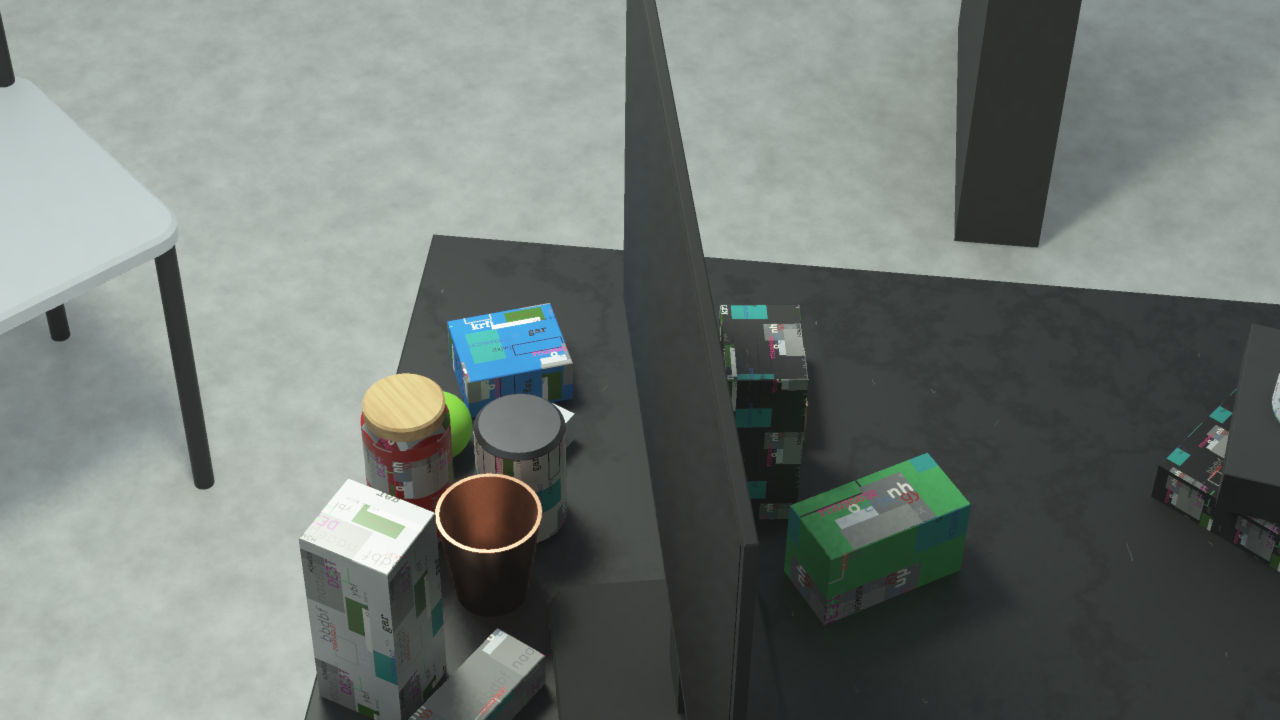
How far does the box at column 510, row 356 lie from the point of view of this shot in m?
2.01 metres.
Compute the depth of the cup at column 489, row 526 in camera coordinates. (Unit: m)
1.87 metres.
Checking: how far is pixel column 760, row 5 from my camera right now in m?
3.98 metres.
What's the distance from my viewpoint to pixel column 430, row 604 in m?
1.74 metres.
How far is pixel column 939, row 617 from me, looking through this camera in m?
1.86 metres.
Based on this photo, what's the distance between the cup at column 489, row 526 and the box at column 510, row 356 in m?
0.19 metres.
Can you see whether pixel column 402, row 202 or pixel column 513, row 345 is farther from the camera?
Pixel column 402, row 202.
What's the camera's distance to pixel column 674, row 92 in m?
3.80 metres.
